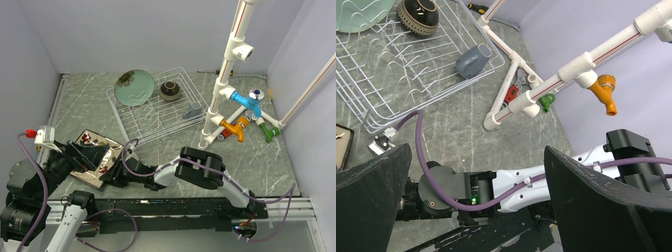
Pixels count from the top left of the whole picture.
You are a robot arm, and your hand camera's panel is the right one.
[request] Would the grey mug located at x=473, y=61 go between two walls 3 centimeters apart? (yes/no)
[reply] no
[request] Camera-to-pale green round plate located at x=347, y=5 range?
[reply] 46.3 centimeters
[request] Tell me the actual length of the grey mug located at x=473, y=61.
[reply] 10.1 centimeters
